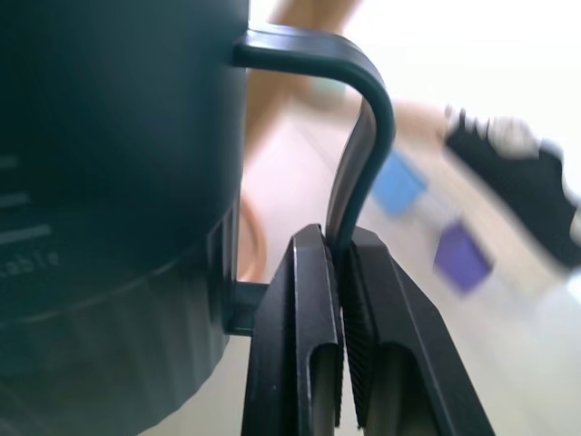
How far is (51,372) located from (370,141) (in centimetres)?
7.7

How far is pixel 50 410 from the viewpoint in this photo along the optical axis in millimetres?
78

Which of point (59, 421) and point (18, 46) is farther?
point (59, 421)

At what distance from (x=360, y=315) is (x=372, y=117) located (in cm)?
3.6

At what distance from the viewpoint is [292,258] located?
0.245ft

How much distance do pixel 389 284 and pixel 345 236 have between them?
0.050ft

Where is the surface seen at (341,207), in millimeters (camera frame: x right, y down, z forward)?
(12, -2, 76)

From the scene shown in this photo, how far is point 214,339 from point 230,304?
0.039ft

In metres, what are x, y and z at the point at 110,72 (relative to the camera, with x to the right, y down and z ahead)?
(-0.027, -0.022, 0.054)

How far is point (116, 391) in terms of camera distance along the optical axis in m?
0.083

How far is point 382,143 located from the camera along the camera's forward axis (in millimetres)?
67

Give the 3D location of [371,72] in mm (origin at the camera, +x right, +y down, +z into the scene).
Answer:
(15, -25, 61)

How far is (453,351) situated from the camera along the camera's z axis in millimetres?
60

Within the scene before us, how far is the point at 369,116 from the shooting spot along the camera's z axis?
0.067 m

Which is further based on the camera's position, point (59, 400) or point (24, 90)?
point (59, 400)

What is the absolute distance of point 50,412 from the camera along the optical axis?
3.09 inches

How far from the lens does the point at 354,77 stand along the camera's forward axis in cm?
6.1

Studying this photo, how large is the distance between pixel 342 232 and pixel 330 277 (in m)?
0.013

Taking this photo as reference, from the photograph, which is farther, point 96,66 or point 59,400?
point 59,400

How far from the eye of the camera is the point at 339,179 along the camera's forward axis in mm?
79
